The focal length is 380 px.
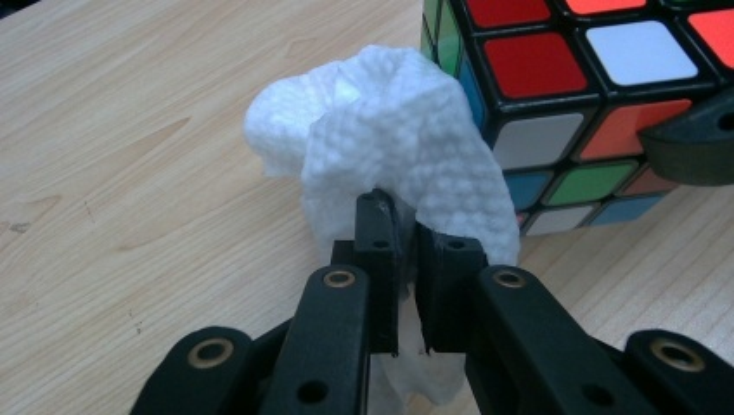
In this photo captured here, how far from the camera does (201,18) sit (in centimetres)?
24.1

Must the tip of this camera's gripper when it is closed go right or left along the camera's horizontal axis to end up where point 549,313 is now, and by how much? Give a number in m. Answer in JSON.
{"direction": "right", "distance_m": 0.017}

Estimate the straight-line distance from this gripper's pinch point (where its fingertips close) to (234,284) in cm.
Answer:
7.6

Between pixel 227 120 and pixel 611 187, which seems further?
pixel 227 120

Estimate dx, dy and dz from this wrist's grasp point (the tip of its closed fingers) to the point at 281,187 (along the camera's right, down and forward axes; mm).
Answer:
(-48, -15, 56)

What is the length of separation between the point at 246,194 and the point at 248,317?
5.6 centimetres

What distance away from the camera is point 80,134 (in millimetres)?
202

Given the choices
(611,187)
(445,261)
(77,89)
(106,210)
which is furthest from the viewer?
(77,89)

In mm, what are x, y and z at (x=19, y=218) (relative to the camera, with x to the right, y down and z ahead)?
(-167, 6, 179)

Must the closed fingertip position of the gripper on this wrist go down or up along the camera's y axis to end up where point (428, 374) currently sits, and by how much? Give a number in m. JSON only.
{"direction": "down", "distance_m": 0.035}

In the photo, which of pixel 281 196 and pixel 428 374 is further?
pixel 281 196

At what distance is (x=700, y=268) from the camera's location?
130 millimetres

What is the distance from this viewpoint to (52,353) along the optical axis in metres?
0.145

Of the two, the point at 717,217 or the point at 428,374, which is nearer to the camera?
the point at 428,374

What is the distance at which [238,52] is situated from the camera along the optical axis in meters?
0.218

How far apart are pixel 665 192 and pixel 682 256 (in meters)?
0.033

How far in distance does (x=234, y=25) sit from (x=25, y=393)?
0.689ft

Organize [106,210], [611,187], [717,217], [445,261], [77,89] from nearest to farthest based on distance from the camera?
[445,261] < [611,187] < [717,217] < [106,210] < [77,89]

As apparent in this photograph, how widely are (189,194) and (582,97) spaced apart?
16.0 cm

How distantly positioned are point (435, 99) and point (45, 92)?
0.258 metres

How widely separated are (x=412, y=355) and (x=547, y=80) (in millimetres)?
69

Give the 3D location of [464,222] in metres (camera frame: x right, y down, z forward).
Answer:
(0.021, 0.003, 0.081)

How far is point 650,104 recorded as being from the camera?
80mm

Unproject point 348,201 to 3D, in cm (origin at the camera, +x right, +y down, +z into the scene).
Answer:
(-0.4, -0.1, 9.1)

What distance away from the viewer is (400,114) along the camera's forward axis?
0.077 m

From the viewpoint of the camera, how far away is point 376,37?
0.686 feet

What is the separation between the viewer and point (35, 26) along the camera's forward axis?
261 mm
